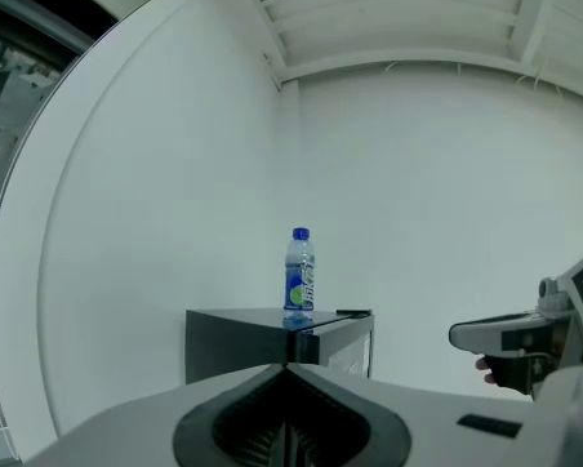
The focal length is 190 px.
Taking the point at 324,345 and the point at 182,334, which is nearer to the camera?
the point at 324,345

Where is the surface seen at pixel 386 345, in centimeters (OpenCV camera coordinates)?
(45.2, 50.5, 76.7)

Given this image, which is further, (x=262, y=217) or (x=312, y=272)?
(x=262, y=217)

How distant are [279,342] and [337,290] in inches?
27.93

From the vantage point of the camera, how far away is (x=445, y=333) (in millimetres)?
690

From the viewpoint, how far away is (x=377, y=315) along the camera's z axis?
0.82 meters

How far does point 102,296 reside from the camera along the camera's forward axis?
10.96 inches

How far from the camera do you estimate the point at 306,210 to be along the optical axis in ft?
3.59

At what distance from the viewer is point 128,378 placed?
270mm

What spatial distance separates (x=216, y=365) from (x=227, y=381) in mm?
347

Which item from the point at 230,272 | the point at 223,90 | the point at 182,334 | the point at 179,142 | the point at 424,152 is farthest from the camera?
the point at 424,152

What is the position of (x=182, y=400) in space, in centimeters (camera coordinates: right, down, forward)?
(-4.6, 6.8, 5.6)

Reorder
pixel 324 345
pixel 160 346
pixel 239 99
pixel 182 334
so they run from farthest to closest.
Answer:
pixel 239 99, pixel 182 334, pixel 160 346, pixel 324 345

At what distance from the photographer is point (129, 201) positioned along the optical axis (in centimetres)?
36.8

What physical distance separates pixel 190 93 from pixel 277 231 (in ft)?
2.41

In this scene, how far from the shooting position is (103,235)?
304 mm

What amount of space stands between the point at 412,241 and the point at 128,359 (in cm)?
113.3

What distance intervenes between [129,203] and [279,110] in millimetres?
1305

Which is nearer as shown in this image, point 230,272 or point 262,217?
point 230,272

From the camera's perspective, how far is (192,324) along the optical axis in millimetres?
417

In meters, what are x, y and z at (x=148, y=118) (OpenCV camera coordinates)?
(-0.373, -0.326, 0.422)

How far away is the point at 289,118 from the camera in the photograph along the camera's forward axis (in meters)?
1.29

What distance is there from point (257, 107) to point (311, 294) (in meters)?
1.08
